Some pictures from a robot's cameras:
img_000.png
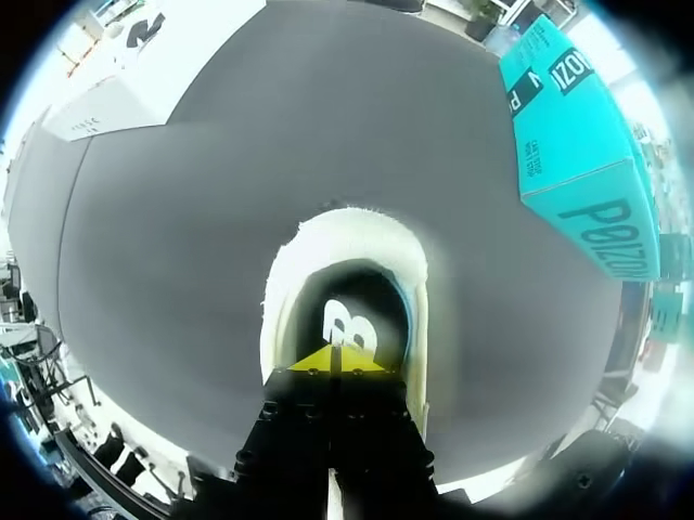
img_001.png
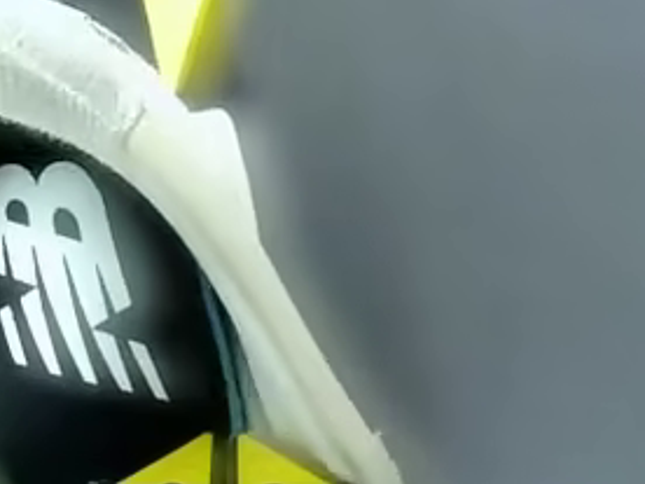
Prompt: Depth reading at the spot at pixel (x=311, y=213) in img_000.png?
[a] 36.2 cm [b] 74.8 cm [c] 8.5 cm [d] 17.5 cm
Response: d

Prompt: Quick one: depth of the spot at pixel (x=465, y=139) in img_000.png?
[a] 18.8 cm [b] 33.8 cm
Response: a

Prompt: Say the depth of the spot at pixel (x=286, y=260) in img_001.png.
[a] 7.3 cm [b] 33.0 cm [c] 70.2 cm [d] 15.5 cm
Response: d

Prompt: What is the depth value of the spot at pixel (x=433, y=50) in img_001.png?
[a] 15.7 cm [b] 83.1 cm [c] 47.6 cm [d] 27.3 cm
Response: a

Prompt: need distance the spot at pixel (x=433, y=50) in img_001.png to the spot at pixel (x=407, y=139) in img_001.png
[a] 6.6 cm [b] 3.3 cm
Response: b

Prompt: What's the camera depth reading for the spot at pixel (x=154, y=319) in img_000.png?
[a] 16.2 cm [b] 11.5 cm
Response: a

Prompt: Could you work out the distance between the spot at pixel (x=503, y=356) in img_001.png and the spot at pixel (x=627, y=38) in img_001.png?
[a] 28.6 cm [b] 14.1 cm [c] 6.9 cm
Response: b

